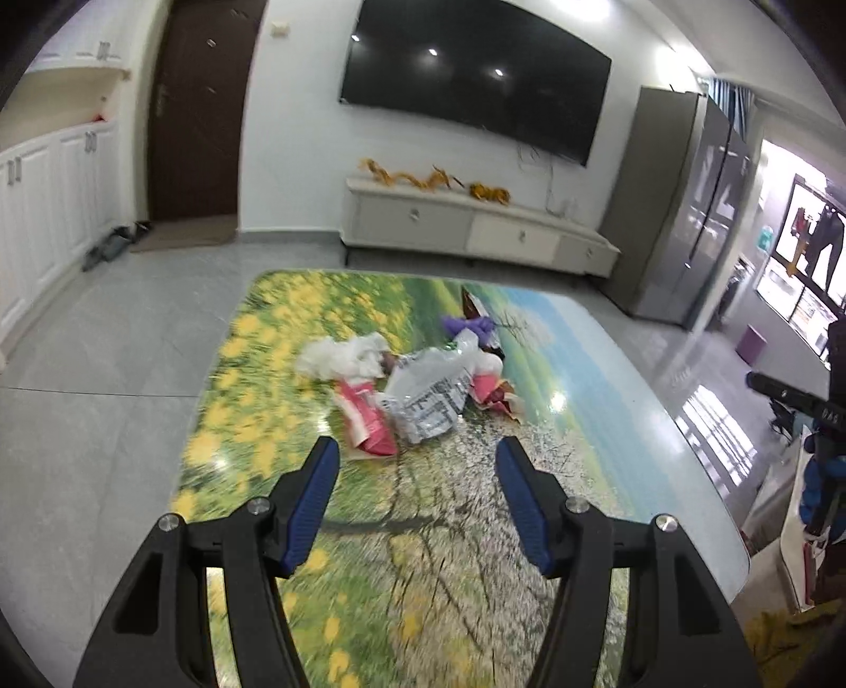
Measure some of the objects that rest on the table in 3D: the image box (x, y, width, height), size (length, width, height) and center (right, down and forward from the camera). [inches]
- red plastic wrapper: [334, 380, 64, 77], [2.8, 1.4, 1.2], [-1.9, 2.4, 10.1] in
- clear plastic bag: [381, 329, 121, 115], [4.9, 2.4, 2.1], [0.7, 1.4, 11.4] in
- red plastic wrapper: [470, 374, 55, 46], [2.6, 1.1, 1.2], [3.0, 2.0, 12.2] in

